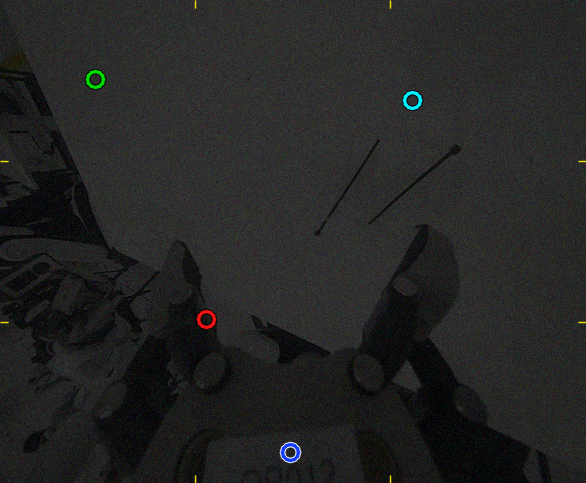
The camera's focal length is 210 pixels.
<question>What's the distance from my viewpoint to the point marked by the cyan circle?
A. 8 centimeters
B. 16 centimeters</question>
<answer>B</answer>
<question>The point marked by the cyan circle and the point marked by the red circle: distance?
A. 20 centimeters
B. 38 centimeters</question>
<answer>A</answer>
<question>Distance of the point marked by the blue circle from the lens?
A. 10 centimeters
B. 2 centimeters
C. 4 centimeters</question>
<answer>C</answer>
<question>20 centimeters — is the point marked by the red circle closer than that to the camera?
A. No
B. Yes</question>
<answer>B</answer>
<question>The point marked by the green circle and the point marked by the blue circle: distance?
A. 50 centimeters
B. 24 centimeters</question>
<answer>A</answer>
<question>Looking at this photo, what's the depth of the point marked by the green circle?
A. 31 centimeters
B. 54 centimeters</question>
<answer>A</answer>
